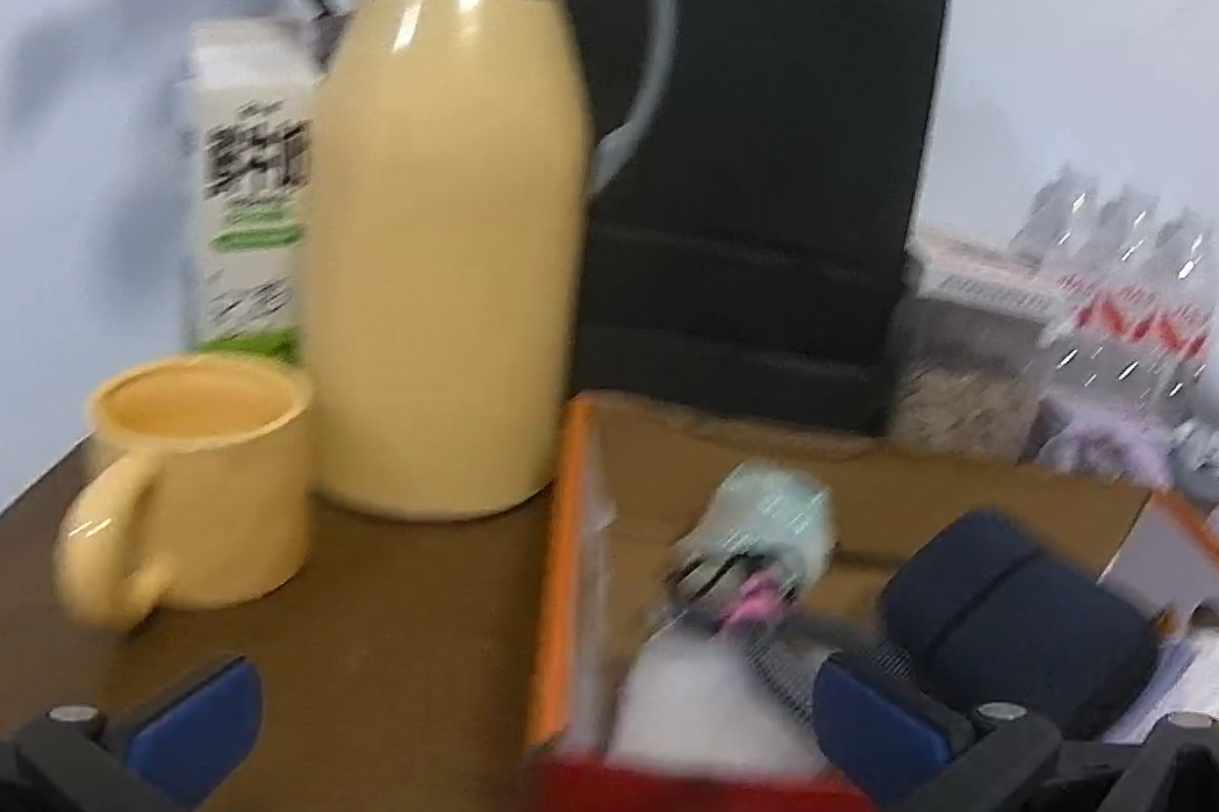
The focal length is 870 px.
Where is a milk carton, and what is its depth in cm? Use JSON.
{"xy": [250, 66], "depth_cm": 44.1}
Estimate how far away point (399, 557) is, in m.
0.394
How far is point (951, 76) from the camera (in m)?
0.546
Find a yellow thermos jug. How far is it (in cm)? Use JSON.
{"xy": [457, 166], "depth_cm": 36.0}
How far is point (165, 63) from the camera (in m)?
0.594
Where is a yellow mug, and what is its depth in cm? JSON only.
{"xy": [192, 512], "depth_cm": 31.8}
